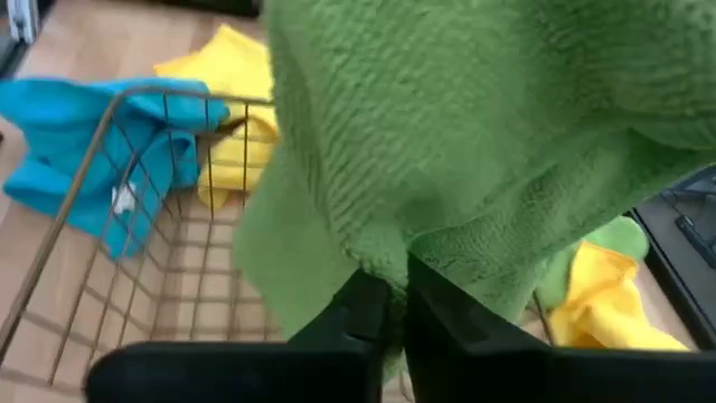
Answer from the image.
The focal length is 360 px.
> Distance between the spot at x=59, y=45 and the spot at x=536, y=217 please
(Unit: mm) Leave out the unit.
529
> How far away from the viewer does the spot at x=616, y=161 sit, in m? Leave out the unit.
0.11
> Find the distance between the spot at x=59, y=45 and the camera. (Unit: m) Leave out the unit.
0.41
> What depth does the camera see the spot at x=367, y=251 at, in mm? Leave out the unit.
91
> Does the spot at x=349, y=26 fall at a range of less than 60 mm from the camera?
no
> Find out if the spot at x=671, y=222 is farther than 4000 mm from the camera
no
